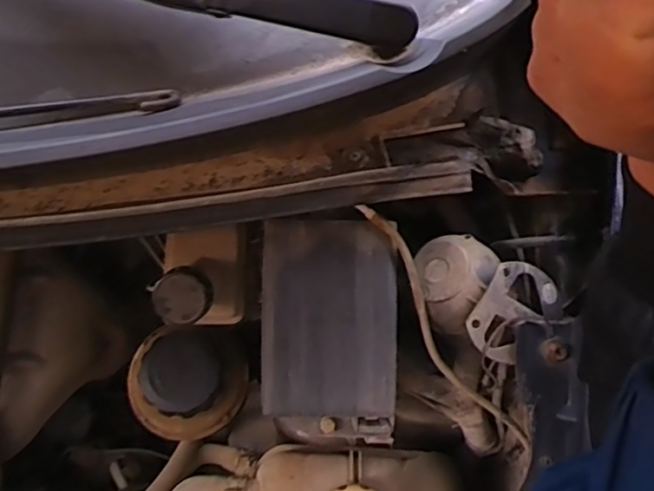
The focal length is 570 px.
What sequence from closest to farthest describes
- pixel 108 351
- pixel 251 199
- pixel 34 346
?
1. pixel 251 199
2. pixel 34 346
3. pixel 108 351

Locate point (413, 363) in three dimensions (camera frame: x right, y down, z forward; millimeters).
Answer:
(72, 99, 479)

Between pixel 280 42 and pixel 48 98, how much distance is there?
147 millimetres

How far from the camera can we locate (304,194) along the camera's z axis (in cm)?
32.5

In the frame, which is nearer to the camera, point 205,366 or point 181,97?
point 181,97

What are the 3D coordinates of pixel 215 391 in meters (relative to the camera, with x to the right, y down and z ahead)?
(-0.088, 0.116, 0.452)

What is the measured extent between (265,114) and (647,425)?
0.791ft

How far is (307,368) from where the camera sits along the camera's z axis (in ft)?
1.308

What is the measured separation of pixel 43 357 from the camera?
605 mm

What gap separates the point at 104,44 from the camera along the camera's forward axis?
13.66 inches

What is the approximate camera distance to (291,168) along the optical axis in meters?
0.351

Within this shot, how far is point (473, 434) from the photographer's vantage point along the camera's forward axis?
0.496 m

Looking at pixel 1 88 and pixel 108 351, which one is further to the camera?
pixel 108 351

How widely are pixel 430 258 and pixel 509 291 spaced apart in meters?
0.059

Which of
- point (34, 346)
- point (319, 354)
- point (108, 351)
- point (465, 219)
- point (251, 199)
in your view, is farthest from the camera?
point (108, 351)

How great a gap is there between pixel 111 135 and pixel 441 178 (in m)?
0.188

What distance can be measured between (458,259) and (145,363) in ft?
0.840

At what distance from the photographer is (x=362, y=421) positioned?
0.415 metres

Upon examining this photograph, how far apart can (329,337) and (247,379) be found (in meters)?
0.109

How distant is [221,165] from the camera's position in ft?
1.151

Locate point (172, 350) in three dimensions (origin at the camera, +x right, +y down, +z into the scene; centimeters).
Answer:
(-12.0, 8.2, 44.3)

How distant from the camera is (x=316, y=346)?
0.403m

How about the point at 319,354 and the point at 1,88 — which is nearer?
the point at 1,88
